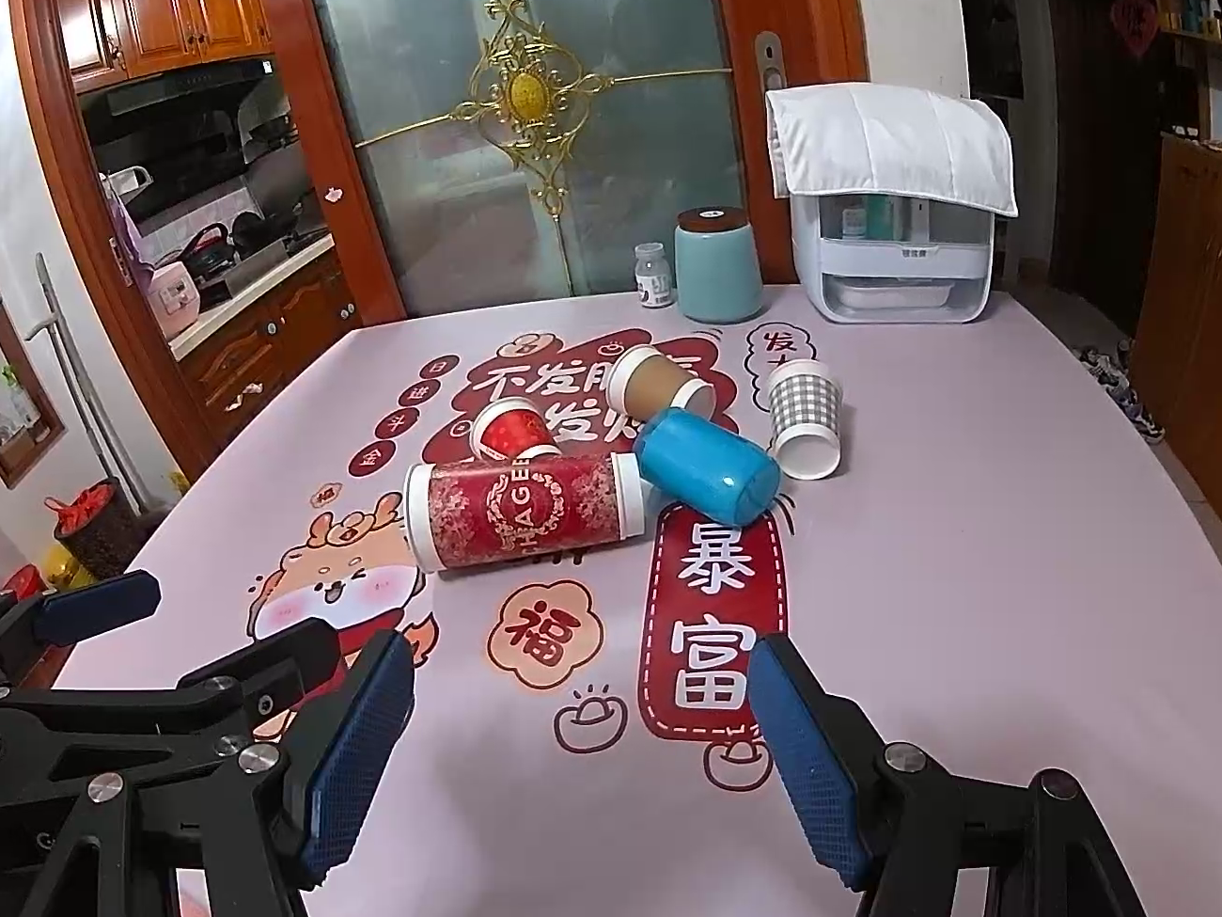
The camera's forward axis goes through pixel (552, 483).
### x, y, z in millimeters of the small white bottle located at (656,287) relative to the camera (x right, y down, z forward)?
[106, -294, 768]

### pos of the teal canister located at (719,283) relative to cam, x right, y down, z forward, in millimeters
[175, -269, 679]

